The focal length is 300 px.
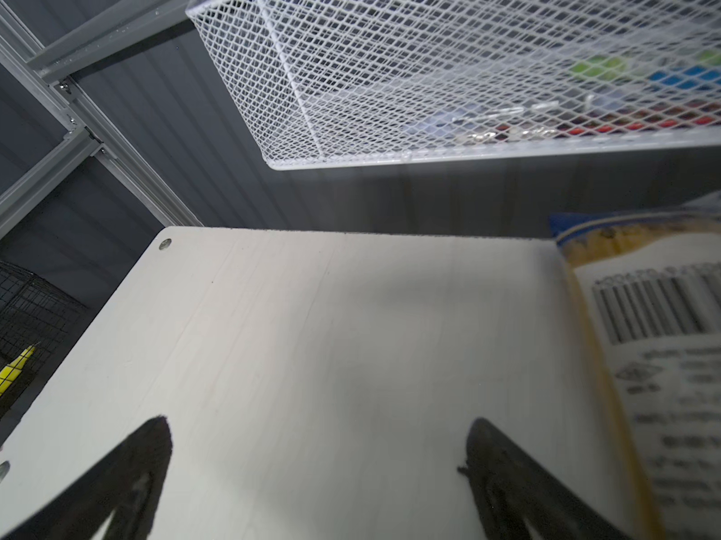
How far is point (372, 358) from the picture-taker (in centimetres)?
13.4

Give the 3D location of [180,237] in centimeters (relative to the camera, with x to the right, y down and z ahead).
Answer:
(-14.8, -2.5, 22.9)

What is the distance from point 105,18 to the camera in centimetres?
29.3

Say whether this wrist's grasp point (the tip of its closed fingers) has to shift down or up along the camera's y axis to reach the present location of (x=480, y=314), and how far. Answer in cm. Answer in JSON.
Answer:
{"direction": "up", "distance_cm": 3.1}

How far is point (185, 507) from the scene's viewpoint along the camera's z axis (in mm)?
118

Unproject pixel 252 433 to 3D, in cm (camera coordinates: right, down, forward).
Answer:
(-4.8, 6.7, 12.9)

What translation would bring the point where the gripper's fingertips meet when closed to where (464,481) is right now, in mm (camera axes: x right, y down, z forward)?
(47, 15, 10)

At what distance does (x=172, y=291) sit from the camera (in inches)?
7.70

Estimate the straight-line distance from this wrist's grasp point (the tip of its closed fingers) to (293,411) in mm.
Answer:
39

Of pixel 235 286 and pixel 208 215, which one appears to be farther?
pixel 208 215

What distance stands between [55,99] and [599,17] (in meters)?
0.64

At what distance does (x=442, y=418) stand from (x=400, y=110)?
0.508 feet

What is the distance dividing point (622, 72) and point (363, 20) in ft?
0.44

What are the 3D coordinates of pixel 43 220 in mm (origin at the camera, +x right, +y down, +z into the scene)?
(-493, -72, 405)

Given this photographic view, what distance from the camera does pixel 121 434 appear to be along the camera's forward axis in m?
0.14

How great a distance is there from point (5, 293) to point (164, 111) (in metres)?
0.34

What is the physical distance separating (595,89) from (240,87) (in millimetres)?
200

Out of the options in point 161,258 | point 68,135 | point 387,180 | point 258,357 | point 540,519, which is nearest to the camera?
point 540,519

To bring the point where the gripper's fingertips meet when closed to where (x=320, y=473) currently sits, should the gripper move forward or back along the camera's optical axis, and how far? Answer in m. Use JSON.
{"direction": "forward", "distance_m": 0.020}

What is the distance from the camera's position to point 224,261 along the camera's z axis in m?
0.20

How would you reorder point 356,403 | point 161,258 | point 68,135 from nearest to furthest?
point 356,403 < point 161,258 < point 68,135

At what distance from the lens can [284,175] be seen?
0.43 m

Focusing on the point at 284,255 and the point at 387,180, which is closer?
the point at 284,255

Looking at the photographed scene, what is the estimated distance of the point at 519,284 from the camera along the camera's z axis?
0.14 meters

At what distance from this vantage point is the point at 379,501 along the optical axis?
0.11m

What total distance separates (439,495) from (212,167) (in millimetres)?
508
